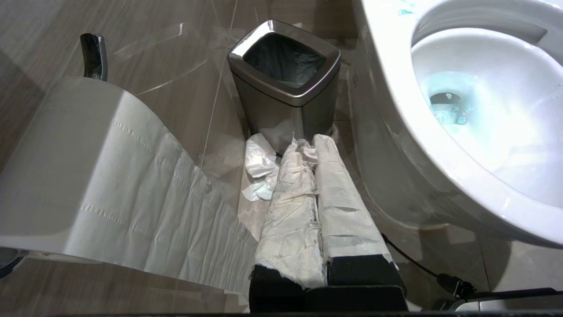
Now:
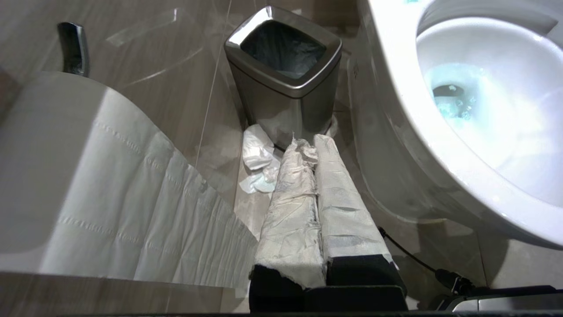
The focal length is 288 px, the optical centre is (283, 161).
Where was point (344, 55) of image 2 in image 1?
[344, 65]
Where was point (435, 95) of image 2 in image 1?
[432, 102]
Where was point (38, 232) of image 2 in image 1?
[63, 217]
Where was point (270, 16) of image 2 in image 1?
[271, 29]
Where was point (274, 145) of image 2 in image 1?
[276, 154]
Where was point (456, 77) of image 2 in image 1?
[452, 85]
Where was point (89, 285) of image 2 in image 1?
[99, 283]
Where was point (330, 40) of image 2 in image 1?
[329, 51]
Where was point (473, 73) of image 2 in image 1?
[469, 81]
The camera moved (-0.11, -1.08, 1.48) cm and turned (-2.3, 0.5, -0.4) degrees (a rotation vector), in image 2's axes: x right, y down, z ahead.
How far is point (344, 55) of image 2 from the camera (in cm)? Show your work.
Same point in image 1: (344, 65)
Lens distortion: small
Without the rotation = (344, 65) rotated by (2.3, -0.5, 0.4) degrees = (343, 53)
Shift in y = 53 - 55 = -2 px, too small to triangulate
Depth by eye ≈ 100.4 cm
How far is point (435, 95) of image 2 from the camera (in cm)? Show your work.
Same point in image 1: (432, 102)
Lens distortion: small
Without the rotation = (432, 102) rotated by (2.3, -0.5, 0.4) degrees = (431, 91)
Shift in x = 431 - 435 = -4 px, too small to triangulate
Depth by eye ≈ 61.6 cm
